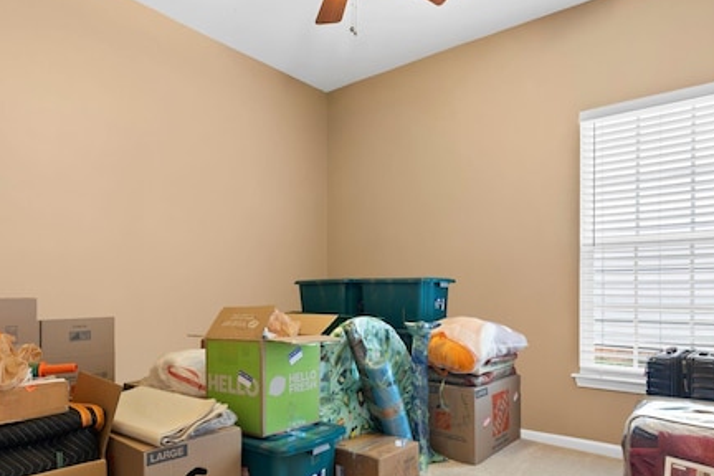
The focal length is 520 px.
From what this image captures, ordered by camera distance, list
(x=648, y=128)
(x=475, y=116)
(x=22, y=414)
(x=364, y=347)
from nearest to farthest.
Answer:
(x=22, y=414), (x=364, y=347), (x=648, y=128), (x=475, y=116)

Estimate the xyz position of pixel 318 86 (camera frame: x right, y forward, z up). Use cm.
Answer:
(-35, 472, 132)

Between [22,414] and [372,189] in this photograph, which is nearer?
[22,414]

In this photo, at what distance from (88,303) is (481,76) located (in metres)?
3.04

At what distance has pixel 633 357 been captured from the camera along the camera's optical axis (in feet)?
10.4

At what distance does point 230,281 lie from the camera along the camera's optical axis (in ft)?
12.5

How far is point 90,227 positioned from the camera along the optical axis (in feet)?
10.0

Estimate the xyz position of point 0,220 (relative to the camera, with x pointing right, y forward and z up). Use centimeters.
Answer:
(-186, 269, 9)

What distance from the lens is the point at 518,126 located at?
12.2ft

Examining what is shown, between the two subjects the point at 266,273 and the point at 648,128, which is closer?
the point at 648,128

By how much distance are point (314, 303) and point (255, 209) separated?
92 cm

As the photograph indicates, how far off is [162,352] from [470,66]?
2963 mm

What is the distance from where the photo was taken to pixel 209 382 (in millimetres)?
2368

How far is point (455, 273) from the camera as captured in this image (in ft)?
12.9

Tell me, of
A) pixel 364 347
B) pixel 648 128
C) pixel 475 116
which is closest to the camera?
pixel 364 347

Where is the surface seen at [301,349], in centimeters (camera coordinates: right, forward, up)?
(-26, 234, -51)

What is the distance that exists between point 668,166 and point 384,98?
2170mm

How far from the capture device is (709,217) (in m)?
2.99

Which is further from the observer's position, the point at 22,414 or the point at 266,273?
the point at 266,273

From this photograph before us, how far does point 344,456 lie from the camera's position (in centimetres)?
243

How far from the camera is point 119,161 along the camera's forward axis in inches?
127

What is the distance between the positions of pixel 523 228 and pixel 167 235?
241cm

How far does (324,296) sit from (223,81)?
1737mm
